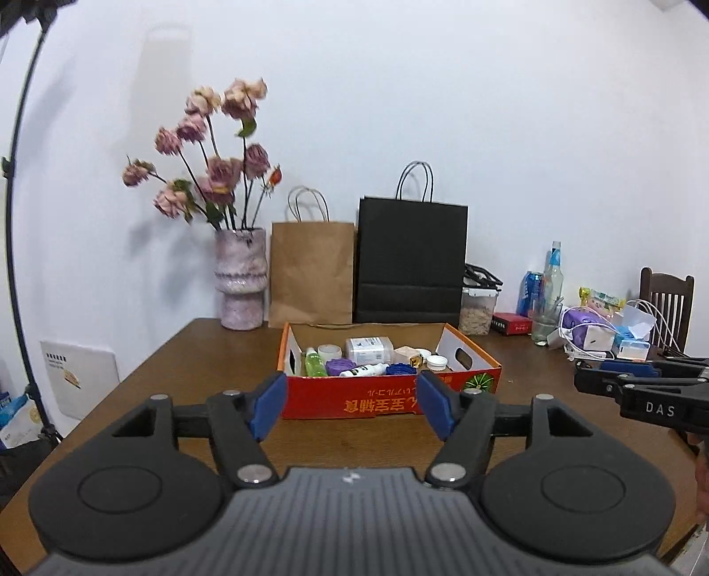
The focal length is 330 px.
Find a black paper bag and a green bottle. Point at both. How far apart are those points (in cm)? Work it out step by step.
Black paper bag: at (412, 262), depth ≈ 75.7 cm
Green bottle: at (313, 363), depth ≈ 55.2 cm
Offset across the image ≈ 28.0 cm
Depth offset = 75.7 - 55.2 = 20.5 cm
Distance = √(offset across the image² + depth offset²) = √(28.0² + 20.5²) = 34.7 cm
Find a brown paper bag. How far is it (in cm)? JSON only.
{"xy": [312, 274], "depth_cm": 79.3}
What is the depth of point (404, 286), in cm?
76.7
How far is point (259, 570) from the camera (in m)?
0.034
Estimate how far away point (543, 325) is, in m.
0.773
